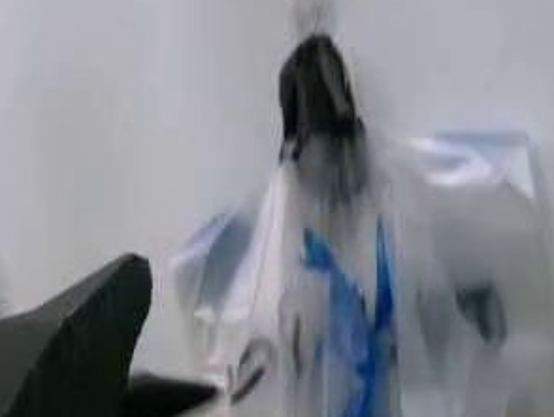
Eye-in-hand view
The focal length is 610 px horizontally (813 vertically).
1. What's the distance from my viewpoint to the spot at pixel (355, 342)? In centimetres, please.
approximately 39.2 cm
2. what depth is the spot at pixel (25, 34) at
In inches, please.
approximately 26.8 in
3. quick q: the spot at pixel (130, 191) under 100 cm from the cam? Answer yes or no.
yes
